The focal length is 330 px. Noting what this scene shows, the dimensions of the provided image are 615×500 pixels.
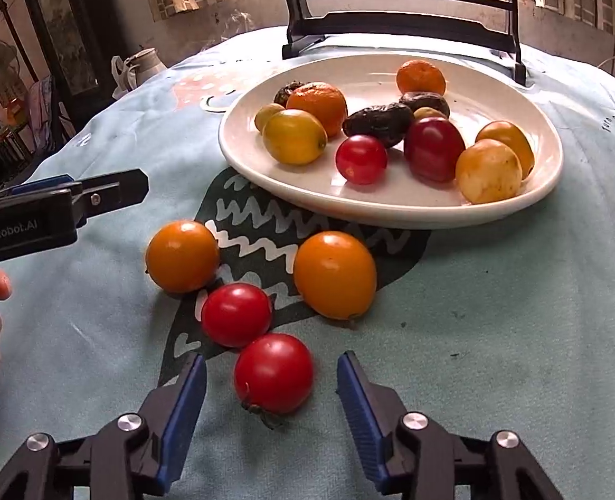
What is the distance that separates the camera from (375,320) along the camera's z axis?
139 millimetres

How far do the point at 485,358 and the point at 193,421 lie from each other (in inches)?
4.50

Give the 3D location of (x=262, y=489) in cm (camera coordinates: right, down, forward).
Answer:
(-1.4, 8.7, 9.4)

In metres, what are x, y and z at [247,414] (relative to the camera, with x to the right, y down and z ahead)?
(-0.023, 0.066, 0.117)

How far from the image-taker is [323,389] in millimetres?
122

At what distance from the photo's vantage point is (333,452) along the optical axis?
0.341 ft

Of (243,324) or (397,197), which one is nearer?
(243,324)

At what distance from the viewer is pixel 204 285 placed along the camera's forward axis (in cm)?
16.0

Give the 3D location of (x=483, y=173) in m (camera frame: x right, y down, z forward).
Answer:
(0.090, -0.040, 0.144)

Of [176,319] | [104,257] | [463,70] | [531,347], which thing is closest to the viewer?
[531,347]

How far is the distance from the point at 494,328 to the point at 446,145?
3.98 inches

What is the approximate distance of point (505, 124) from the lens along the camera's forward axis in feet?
0.54

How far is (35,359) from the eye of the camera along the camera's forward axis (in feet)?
0.47

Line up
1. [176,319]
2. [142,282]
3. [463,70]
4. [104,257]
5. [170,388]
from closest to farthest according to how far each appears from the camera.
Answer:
1. [170,388]
2. [176,319]
3. [142,282]
4. [104,257]
5. [463,70]

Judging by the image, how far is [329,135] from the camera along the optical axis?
227 mm

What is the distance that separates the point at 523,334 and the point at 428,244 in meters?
0.07

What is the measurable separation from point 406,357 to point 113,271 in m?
0.18

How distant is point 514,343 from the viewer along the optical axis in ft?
0.38

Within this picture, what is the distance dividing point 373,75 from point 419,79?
0.07 m

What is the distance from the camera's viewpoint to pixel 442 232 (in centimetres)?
16.6

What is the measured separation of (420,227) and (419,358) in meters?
0.06

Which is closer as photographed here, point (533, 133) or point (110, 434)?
point (110, 434)

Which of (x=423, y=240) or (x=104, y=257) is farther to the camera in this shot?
(x=104, y=257)
